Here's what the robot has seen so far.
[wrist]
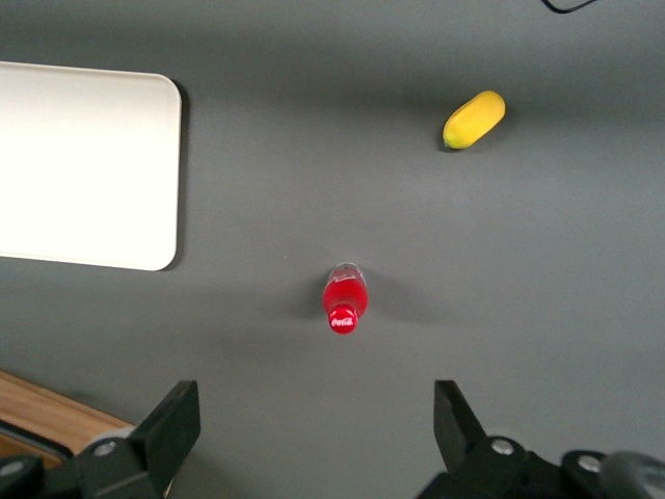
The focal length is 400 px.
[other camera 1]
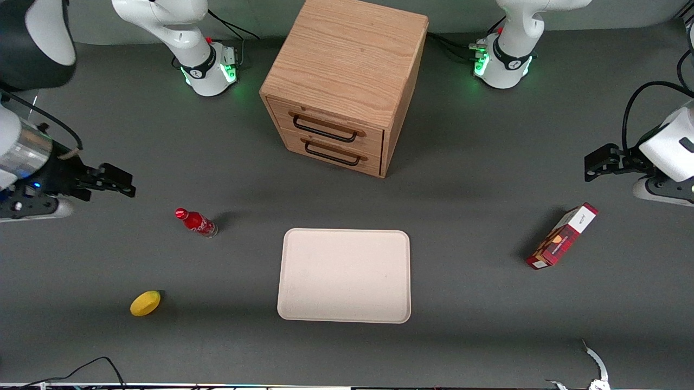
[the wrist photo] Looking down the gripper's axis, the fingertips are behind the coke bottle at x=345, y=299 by 24 centimeters.
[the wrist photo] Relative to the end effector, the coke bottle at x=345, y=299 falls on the right.
